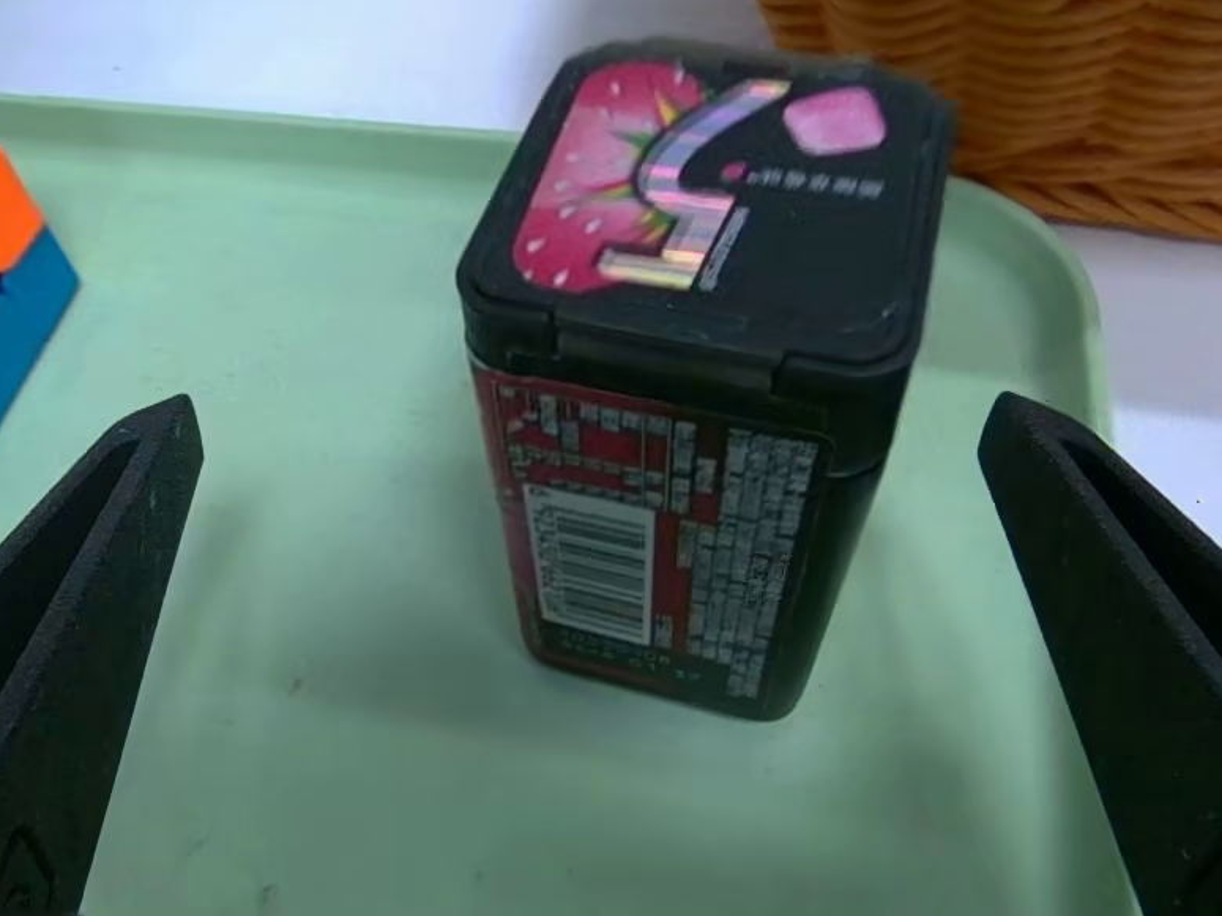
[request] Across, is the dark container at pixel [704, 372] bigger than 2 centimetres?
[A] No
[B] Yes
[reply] B
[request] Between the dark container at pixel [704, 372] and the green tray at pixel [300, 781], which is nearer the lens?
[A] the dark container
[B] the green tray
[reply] A
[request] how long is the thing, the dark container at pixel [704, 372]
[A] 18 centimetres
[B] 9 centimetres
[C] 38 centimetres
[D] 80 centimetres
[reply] B
